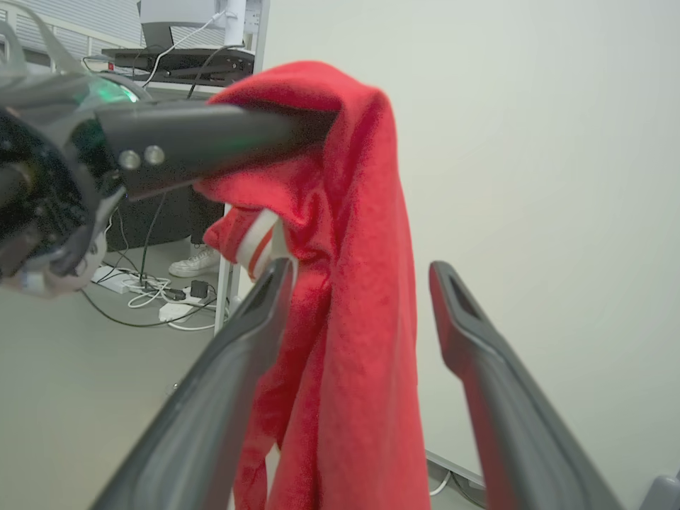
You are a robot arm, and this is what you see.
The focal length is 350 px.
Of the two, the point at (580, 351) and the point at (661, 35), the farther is the point at (580, 351).
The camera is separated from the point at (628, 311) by 51.0 cm.
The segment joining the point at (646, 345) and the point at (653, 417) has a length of 12.5 cm.
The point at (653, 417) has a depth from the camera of 51.3 cm.
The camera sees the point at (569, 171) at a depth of 52.3 cm.
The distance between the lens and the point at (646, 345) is 50.5 cm.
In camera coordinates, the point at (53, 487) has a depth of 62.8 cm.
